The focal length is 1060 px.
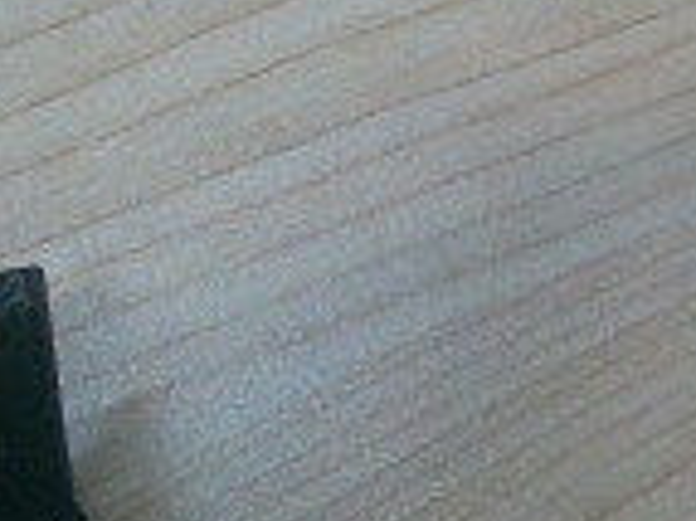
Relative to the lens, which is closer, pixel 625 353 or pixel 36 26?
pixel 625 353

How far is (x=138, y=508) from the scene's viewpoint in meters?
0.099

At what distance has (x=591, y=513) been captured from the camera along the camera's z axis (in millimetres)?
93

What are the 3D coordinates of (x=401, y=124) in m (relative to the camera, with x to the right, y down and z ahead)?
(0.006, -0.014, 0.113)

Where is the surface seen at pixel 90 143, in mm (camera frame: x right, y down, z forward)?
(-27, -12, 116)

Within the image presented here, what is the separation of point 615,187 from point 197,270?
0.043m

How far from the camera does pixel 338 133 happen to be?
0.114 metres

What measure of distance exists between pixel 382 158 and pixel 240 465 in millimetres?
35

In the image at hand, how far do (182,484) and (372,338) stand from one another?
0.022 metres

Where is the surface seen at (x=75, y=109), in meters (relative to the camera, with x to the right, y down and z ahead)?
(-0.029, -0.016, 0.118)

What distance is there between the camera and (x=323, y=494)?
9.7 cm

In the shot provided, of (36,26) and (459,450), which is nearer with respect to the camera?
(459,450)

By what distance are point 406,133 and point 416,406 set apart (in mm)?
30

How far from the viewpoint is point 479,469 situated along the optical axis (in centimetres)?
9.6

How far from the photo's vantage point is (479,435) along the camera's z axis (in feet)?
0.321

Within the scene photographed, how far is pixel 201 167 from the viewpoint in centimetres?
11.3

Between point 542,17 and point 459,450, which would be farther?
point 542,17

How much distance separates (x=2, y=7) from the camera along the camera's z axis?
0.412 ft

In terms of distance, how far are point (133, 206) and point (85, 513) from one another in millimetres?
31

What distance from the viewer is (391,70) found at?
0.117 meters
